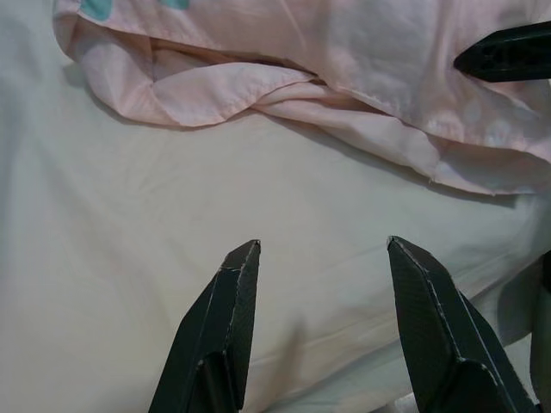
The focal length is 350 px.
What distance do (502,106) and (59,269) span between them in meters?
0.286

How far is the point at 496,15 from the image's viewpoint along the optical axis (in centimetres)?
21.1

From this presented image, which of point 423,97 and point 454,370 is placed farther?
point 423,97

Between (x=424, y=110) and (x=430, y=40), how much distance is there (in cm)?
4.3

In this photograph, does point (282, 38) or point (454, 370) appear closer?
point (454, 370)

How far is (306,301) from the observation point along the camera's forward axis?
0.199 meters

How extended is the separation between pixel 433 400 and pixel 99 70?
316 mm

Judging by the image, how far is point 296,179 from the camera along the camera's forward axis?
236 mm

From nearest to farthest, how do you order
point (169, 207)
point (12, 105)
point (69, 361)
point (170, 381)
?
point (170, 381) → point (69, 361) → point (169, 207) → point (12, 105)

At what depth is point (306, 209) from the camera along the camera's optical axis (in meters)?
0.224

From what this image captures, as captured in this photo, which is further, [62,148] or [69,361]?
[62,148]

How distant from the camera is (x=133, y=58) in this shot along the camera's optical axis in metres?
0.290

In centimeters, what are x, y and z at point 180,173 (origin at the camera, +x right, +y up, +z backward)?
(-6.9, 2.3, -24.1)

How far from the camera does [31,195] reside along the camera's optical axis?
23.4 centimetres

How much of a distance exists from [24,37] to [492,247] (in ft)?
1.428

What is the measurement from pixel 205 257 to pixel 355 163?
0.390 feet

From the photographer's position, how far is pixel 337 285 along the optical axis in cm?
20.3

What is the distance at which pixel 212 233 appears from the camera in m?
0.215

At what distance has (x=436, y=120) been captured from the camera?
22.5 centimetres

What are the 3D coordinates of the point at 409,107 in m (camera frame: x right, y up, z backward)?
(0.086, 0.066, -0.231)

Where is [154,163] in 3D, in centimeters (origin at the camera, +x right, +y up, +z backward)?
(-8.9, 3.1, -24.6)

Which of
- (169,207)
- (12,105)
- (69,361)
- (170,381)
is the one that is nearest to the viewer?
(170,381)

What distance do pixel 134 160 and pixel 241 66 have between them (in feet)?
0.356
